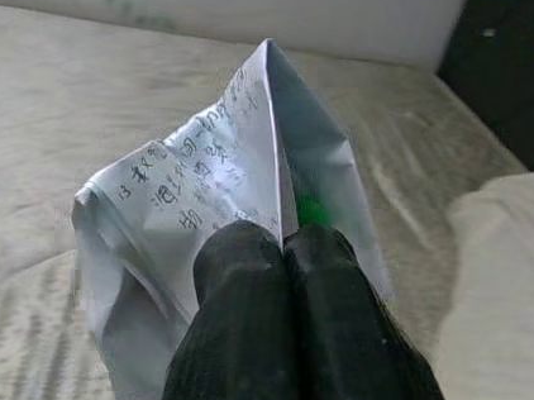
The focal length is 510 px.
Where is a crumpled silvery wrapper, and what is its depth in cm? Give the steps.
Position in the image: (199, 198)
Edge pixels: (82, 283), (352, 156)
Apparent span = √((352 - 82)² + (283 - 156)²) = 298 px
Physical span ≈ 8.0 cm
Depth = focal length × physical span / apparent span = 510 × 8.0 / 298 = 13.7 cm
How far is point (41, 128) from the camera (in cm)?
78.4
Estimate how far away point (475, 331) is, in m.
0.510
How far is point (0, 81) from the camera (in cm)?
87.2
